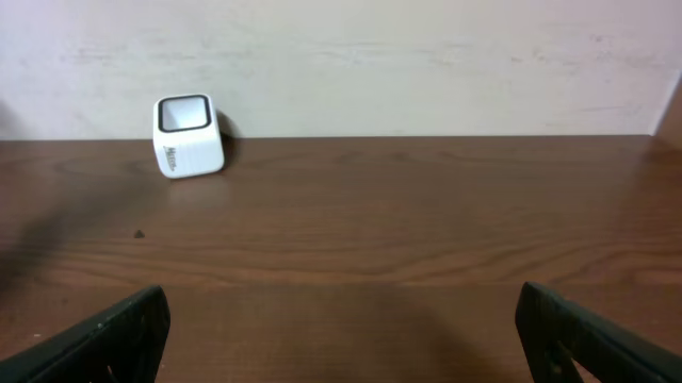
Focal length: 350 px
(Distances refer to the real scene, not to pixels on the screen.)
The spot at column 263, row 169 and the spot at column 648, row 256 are 465 mm apart.
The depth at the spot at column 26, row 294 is 314 mm.
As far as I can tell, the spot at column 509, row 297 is 302 mm from the camera.
